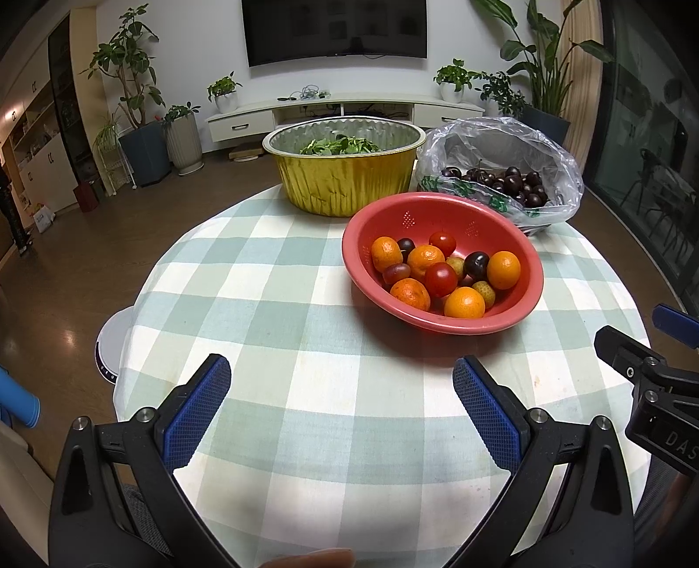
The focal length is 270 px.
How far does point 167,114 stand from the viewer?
140.9 cm

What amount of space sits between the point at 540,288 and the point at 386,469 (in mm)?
194

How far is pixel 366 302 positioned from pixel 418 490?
0.179m

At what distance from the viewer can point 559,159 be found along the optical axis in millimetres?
263

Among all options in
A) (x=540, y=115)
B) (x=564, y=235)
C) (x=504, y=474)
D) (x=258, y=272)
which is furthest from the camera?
(x=540, y=115)

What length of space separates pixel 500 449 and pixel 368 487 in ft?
0.417

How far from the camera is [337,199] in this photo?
0.346 metres

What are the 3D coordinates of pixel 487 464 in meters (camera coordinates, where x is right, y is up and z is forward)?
(0.105, -0.137, 0.152)

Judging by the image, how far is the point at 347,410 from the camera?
0.193m

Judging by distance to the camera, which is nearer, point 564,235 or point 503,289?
point 503,289

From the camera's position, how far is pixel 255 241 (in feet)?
1.121

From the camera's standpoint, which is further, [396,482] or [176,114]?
[176,114]

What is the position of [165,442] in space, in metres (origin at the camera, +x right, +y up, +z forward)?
(-0.052, -0.045, 0.054)

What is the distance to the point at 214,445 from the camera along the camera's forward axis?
0.166 meters

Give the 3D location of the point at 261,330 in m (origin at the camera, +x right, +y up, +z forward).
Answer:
(-0.084, -0.045, 0.245)

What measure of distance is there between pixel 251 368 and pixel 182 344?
8.4 centimetres

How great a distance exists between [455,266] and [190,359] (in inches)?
11.08

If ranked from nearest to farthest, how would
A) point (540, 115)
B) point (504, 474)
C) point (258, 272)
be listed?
1. point (504, 474)
2. point (258, 272)
3. point (540, 115)

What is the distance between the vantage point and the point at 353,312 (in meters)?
0.259

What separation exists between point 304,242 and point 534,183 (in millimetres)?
388

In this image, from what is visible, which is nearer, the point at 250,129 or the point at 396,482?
the point at 396,482

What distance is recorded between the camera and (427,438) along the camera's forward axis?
0.173 metres

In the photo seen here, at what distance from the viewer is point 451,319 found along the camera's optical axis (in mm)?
180
